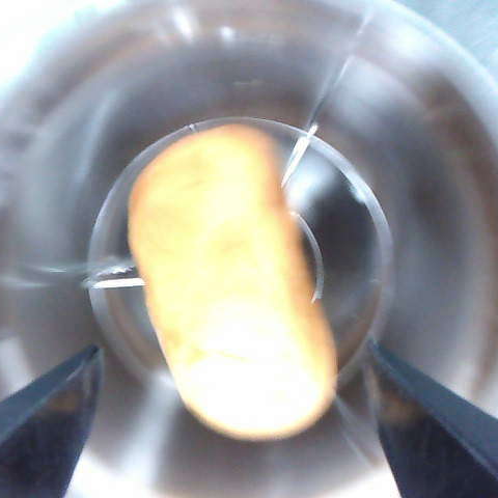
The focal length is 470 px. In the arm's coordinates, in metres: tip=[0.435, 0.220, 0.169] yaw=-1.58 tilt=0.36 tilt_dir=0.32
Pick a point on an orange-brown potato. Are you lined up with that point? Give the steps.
Orange-brown potato: at (226, 278)
Spot straight below the gripper: (238, 355)
Gap right in the image ≈ -0.003 m
Gap up in the image ≈ 0.021 m
Image right, in the arm's axes = (cos(yaw), sin(yaw)) = (cos(-1.58), sin(-1.58)) = (-0.009, -1.000)
Image up, in the arm's axes = (-sin(yaw), cos(yaw)) = (1.000, -0.009)
Move = gap right * image right + gap up * image up = -0.003 * (-0.009, -1.000) + 0.021 * (1.000, -0.009) = (0.021, 0.003) m
Goal = tip + move = (0.435, 0.220) + (0.021, 0.003) = (0.456, 0.223) m
Length of the move = sqrt(0.021^2 + 0.003^2) = 0.021 m
Lined up (within 0.02 m)? 0.021 >= 0.02, so no
